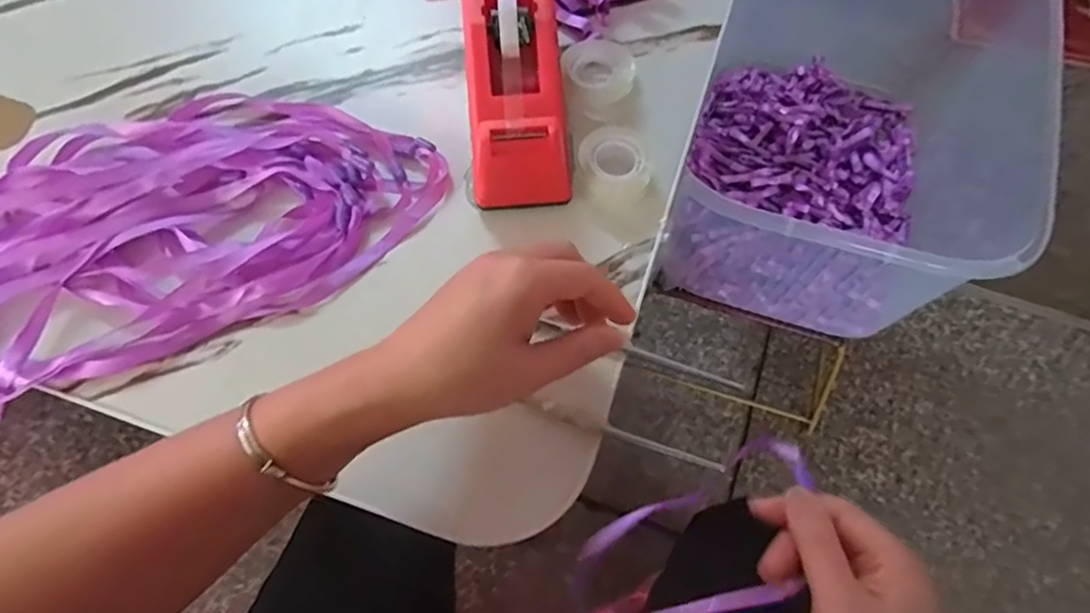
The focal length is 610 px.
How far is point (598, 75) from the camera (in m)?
0.406
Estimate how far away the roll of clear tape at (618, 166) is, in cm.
38.9
